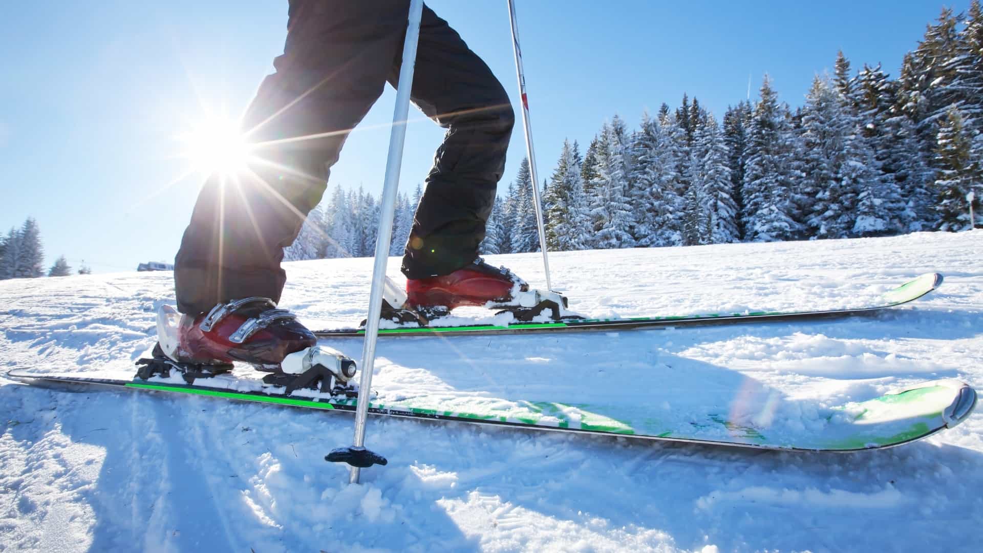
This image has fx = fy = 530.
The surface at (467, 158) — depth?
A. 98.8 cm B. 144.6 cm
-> B. 144.6 cm
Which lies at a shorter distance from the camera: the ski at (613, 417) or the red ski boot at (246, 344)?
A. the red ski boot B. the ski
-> B. the ski
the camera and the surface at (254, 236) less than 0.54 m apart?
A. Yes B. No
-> B. No
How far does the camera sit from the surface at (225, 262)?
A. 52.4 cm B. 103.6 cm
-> B. 103.6 cm
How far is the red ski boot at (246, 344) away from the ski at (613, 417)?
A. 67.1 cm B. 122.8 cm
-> A. 67.1 cm
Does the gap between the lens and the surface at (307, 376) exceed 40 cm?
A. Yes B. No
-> A. Yes
